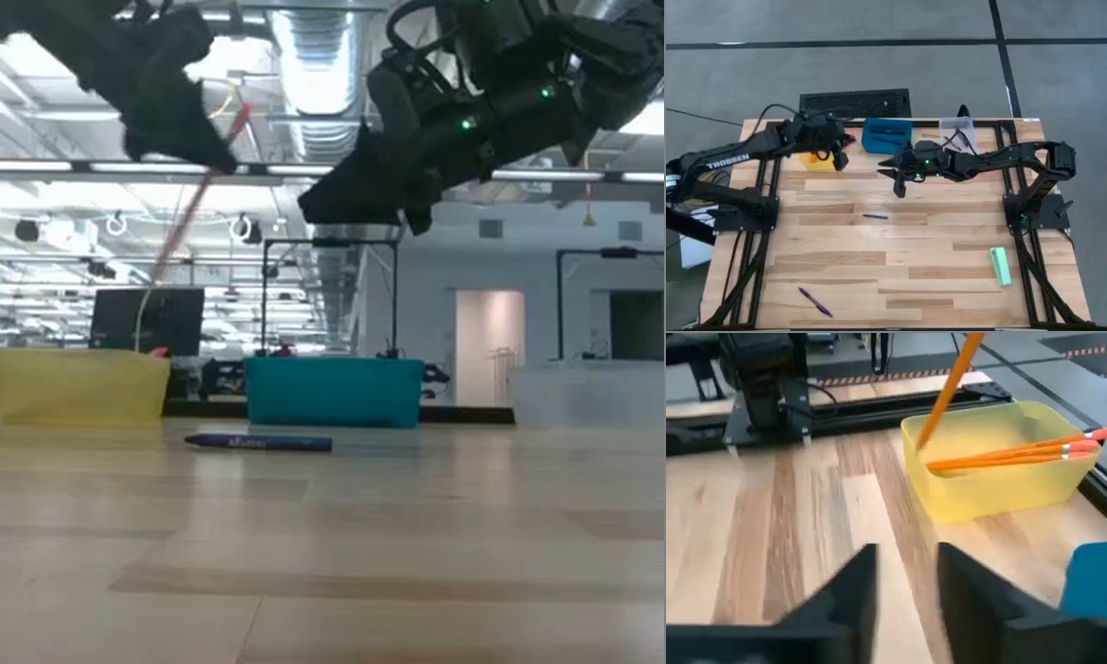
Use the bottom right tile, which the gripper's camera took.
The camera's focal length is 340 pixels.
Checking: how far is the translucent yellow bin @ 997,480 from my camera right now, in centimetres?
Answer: 33.5 centimetres
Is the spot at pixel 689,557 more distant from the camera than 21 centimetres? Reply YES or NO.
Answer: YES
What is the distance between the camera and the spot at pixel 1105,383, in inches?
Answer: 103.5 inches
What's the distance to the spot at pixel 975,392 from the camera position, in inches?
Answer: 21.9 inches
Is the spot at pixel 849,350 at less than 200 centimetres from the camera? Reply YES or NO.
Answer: NO
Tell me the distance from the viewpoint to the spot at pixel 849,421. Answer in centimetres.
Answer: 50.0 centimetres
